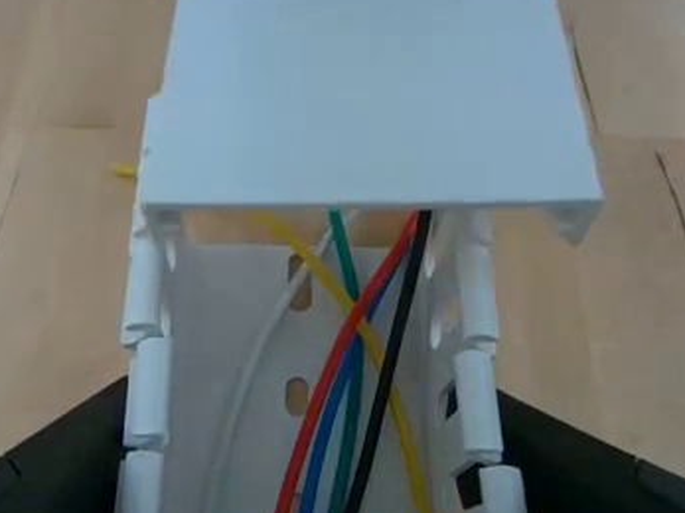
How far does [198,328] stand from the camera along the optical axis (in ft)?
0.38

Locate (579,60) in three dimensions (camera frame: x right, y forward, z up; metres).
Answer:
(0.052, 0.156, 0.044)

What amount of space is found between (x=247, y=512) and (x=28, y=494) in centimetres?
4.8

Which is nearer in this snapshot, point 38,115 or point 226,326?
point 226,326

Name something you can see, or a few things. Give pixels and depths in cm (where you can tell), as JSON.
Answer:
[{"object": "wires", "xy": [352, 405]}, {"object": "slotted channel", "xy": [154, 366], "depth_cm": 7.9}]

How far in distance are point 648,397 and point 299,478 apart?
0.206ft

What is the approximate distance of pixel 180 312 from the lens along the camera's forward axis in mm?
117

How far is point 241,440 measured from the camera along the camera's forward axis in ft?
0.35

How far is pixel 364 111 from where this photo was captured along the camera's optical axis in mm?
86

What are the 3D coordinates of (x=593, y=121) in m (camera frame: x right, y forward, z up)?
(0.052, 0.148, 0.028)

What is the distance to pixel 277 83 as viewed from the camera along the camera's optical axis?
88mm

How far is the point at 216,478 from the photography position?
0.338ft

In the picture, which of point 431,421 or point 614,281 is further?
point 614,281

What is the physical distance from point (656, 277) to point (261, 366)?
0.08 metres

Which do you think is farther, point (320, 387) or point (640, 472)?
point (320, 387)

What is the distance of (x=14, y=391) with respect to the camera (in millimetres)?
111

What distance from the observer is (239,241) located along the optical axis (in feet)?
0.40
